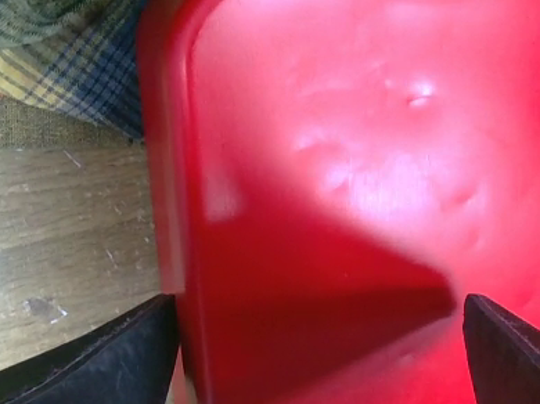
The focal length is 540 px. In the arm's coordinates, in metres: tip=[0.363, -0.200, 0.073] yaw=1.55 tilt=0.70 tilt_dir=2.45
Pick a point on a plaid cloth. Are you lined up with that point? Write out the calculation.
Plaid cloth: at (22, 11)
Spot straight below the gripper: (321, 307)
Offset right in the picture ≈ -0.061 m
Offset up in the picture ≈ 0.075 m
Picture right, in the arm's axes = (cos(yaw), sin(yaw)) = (cos(1.55), sin(1.55)) = (0.021, 1.000)
Picture up, in the arm's axes = (-sin(yaw), cos(yaw)) = (-1.000, 0.021)
Move = offset right × picture right + offset up × picture up = -0.061 × (0.021, 1.000) + 0.075 × (-1.000, 0.021) = (-0.076, -0.059) m
New position = tip + move = (0.363, -0.200) + (-0.076, -0.059) = (0.287, -0.259) m
Distance to move = √((-0.076)² + (-0.059)²) = 0.096 m
Lined up (within 0.02 m)? 0.096 ≥ 0.02, so no
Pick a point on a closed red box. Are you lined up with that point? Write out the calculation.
Closed red box: at (452, 108)
Spot straight below the gripper: (321, 307)
Offset right in the picture ≈ 0.024 m
Offset up in the picture ≈ 0.055 m
Picture right, in the arm's axes = (cos(yaw), sin(yaw)) = (cos(1.55), sin(1.55)) = (0.021, 1.000)
Picture up, in the arm's axes = (-sin(yaw), cos(yaw)) = (-1.000, 0.021)
Move = offset right × picture right + offset up × picture up = 0.024 × (0.021, 1.000) + 0.055 × (-1.000, 0.021) = (-0.054, 0.025) m
New position = tip + move = (0.363, -0.200) + (-0.054, 0.025) = (0.309, -0.175) m
Distance to move = √((-0.054)² + 0.025²) = 0.060 m
Lined up (within 0.02 m)? 0.060 ≥ 0.02, so no
